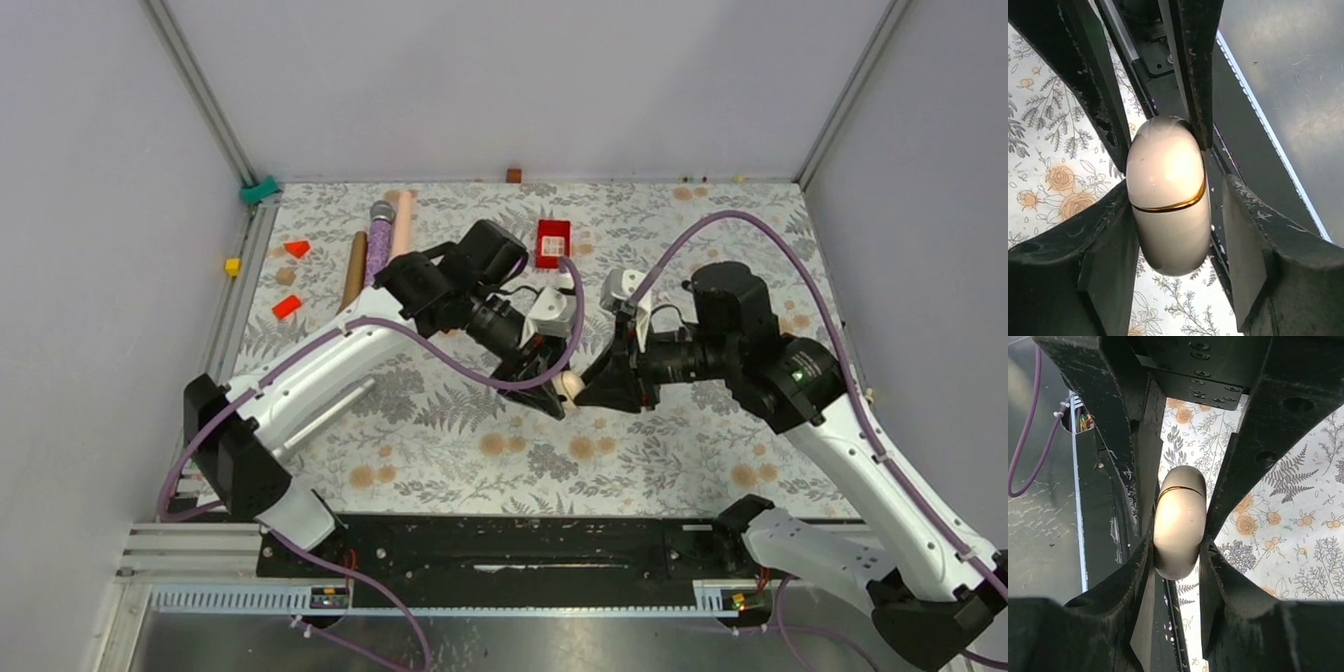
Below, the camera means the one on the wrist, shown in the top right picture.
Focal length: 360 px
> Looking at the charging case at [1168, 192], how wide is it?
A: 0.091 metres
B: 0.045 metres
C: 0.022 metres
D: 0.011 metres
C
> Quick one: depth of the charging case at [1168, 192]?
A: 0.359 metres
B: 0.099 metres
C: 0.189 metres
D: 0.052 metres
B
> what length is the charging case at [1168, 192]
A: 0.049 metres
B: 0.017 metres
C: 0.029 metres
A
